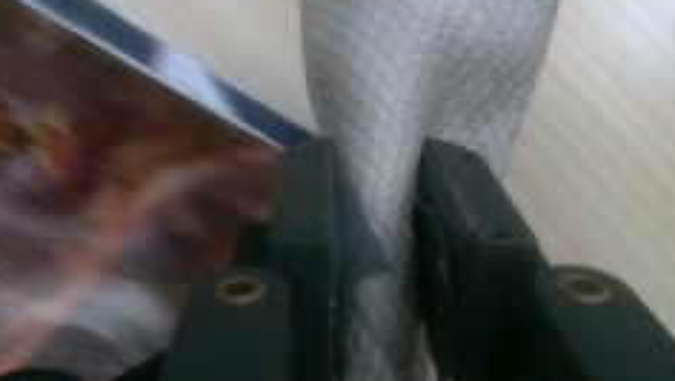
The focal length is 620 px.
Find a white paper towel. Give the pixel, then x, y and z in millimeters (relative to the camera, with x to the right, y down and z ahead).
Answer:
[433, 18], at (15, -28, 100)

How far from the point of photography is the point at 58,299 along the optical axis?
14.5 cm

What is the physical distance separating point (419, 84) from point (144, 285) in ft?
0.29

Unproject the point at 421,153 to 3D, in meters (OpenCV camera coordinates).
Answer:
(0.014, -0.006, 0.104)

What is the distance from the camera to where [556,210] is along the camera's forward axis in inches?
7.46

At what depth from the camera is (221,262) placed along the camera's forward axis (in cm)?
15.5

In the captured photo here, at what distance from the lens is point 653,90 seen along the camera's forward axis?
21.3 centimetres

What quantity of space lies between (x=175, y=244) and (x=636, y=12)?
0.18 meters

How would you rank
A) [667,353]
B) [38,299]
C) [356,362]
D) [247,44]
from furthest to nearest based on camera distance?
1. [247,44]
2. [38,299]
3. [356,362]
4. [667,353]

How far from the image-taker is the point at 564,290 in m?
0.07

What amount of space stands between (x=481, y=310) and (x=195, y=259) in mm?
93

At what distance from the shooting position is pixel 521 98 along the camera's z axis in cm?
12.5

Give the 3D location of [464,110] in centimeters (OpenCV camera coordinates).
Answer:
(2.4, -1.5, 11.9)

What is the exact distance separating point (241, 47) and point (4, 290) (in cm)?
9.1

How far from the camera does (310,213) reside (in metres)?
0.08

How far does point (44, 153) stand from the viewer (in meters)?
0.15

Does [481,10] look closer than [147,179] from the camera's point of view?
Yes

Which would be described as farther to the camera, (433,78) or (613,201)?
(613,201)
